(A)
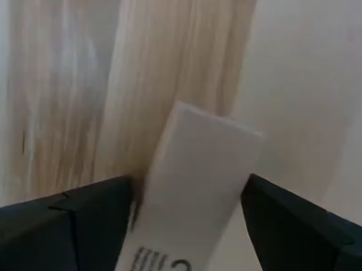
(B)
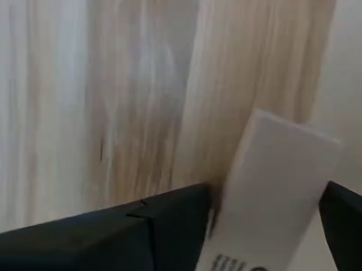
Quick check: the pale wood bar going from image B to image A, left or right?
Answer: left
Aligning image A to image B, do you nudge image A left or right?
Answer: right
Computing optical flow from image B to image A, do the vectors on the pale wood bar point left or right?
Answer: left
